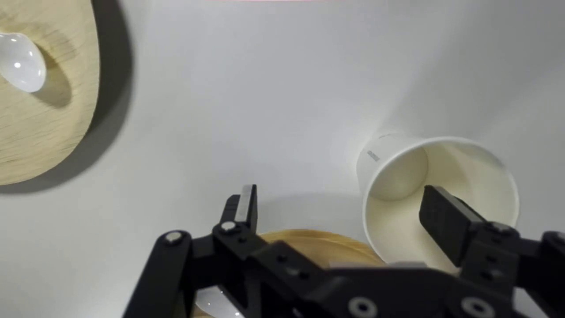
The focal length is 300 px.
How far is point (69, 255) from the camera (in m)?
0.29
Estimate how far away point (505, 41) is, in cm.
22.2
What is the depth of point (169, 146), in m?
0.26
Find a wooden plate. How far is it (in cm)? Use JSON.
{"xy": [46, 116], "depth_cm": 25.4}
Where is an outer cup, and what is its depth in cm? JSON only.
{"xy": [440, 159], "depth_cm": 22.4}
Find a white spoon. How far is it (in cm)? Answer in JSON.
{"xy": [22, 62], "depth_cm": 23.5}
